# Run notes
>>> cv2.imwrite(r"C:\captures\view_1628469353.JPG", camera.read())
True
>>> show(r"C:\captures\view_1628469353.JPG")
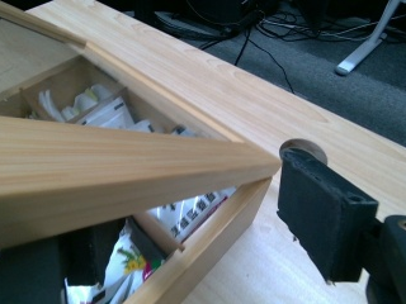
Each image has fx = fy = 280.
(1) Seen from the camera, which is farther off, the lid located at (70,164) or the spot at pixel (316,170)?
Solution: The spot at pixel (316,170).
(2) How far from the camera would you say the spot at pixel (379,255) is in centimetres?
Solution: Approx. 6.8cm.
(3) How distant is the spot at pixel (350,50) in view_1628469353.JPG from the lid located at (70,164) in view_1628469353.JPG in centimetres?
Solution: Approx. 192.3cm.
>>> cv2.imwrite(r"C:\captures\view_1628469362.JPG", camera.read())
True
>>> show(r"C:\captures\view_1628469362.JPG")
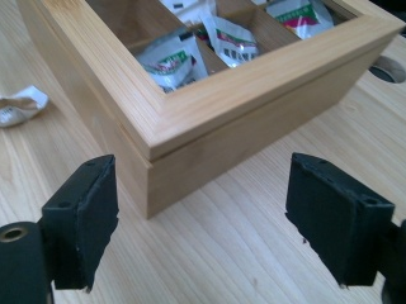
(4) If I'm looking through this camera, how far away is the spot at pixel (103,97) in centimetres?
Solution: Approx. 14.2cm.
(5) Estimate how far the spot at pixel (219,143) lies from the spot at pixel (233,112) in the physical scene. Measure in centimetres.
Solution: Approx. 2.8cm.
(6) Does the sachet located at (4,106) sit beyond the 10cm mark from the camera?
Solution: Yes.
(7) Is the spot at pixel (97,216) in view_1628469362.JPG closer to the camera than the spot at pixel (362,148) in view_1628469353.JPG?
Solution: Yes.
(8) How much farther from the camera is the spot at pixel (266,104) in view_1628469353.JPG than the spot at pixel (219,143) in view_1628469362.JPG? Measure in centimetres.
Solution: 19.0cm.
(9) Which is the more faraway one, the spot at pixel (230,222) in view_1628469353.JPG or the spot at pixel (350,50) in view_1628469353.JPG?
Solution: The spot at pixel (350,50) in view_1628469353.JPG.
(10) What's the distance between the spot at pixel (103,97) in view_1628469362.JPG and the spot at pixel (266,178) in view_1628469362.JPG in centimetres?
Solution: Approx. 14.4cm.
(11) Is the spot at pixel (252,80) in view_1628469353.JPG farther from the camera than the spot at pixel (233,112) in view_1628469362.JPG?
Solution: Yes.
